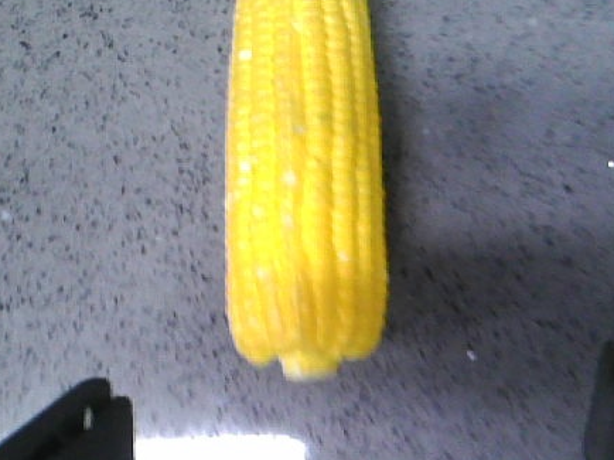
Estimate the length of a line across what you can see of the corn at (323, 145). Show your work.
Physical size ≈ 4.9 cm
Endpoints: (225, 145), (381, 145)
Size in pixels = 381 - 225 = 156 px
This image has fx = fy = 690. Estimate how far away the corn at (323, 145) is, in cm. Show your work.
Distance from the camera = focal length × physical size / size in pixels = 690 × 4.9 / 156 = 21.7 cm
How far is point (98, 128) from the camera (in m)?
0.255
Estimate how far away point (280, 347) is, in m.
0.206
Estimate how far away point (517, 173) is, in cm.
25.5
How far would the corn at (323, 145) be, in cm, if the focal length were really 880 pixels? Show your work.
Distance from the camera = focal length × physical size / size in pixels = 880 × 4.9 / 156 = 27.6 cm
